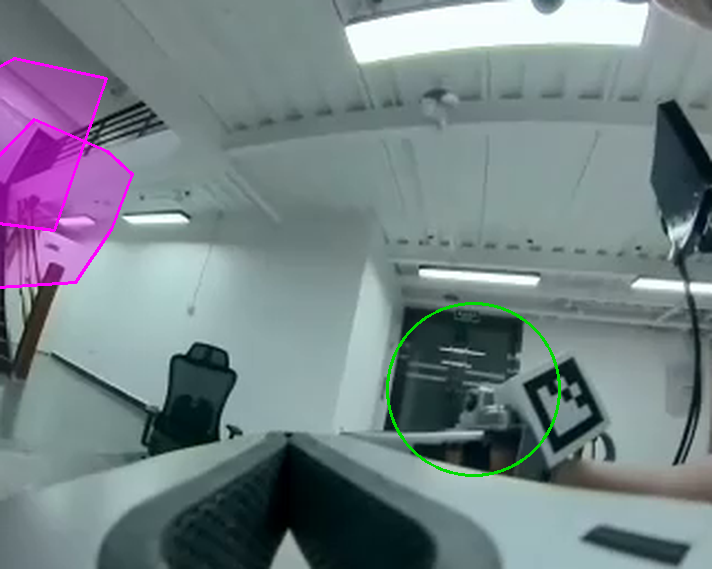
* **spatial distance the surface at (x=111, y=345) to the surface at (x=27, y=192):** 3.27 m
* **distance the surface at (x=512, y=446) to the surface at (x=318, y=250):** 3.17 m
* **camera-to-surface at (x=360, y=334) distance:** 3.18 m
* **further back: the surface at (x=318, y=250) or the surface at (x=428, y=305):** the surface at (x=428, y=305)
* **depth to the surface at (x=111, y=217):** 4.54 m
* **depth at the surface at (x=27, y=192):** 3.83 m
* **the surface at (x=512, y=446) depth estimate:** 0.22 m
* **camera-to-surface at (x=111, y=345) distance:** 3.66 m
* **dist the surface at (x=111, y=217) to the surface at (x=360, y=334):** 4.57 m
